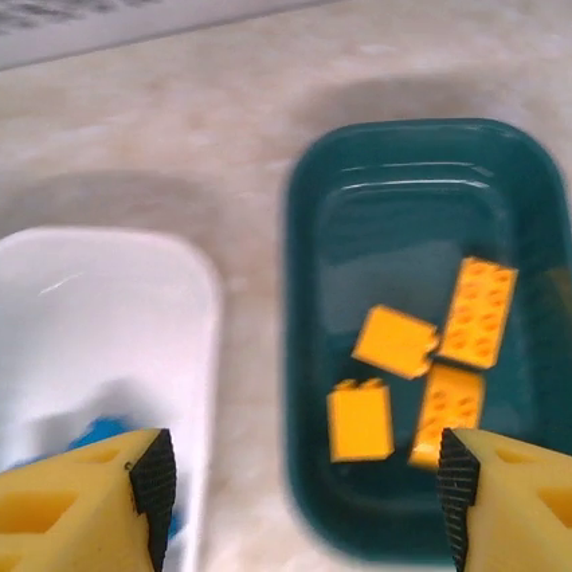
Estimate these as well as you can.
<question>To centre the white container near x=73, y=324 by extending the frame, which side should I extend, left or right?</question>
<answer>Left</answer>
<question>Suppose the image is mirrored so that its left and right trade places. Is the orange lego near x=485, y=283 then on the right or left side?</question>
<answer>Left</answer>
<question>To keep the white container near x=73, y=324 in view, which half of the photo should you cover, the right or left?</question>
<answer>Right</answer>
<question>Which way should the camera turn, right or left, for the orange lego near x=485, y=283 to still be visible after whatever is at the centre of the current view has left the frame?</question>
<answer>Right</answer>
